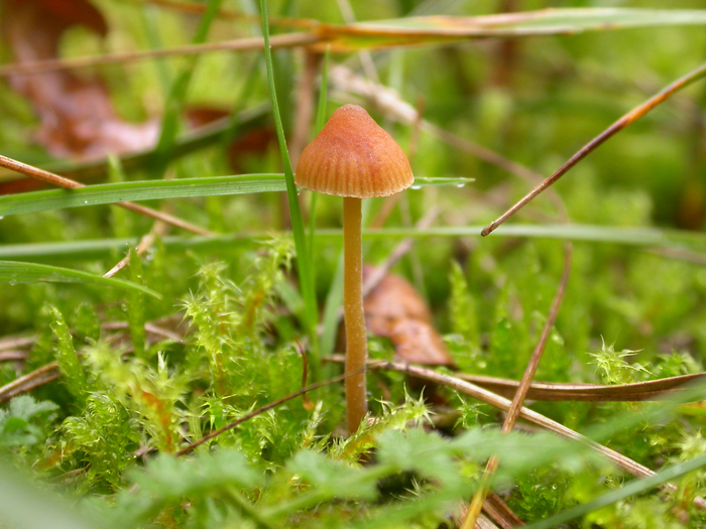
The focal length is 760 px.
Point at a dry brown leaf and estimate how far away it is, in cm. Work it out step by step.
Location: (403, 320)
Opposite edges: (363, 268), (440, 365)
Apparent size = √((440 − 363)² + (365 − 268)²) = 124 px
Real size ≈ 2.0 cm
Depth = focal length × real size ÷ apparent size = 760 × 2.0 ÷ 124 = 12.3 cm
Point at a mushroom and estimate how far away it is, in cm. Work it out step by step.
Location: (352, 177)
Opposite edges: (352, 105), (352, 431)
Apparent size = 431 − 105 = 326 px
Real size ≈ 3.8 cm
Depth = focal length × real size ÷ apparent size = 760 × 3.8 ÷ 326 = 8.9 cm
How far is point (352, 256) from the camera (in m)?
0.10
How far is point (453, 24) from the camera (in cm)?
12.3
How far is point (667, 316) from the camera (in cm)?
14.0
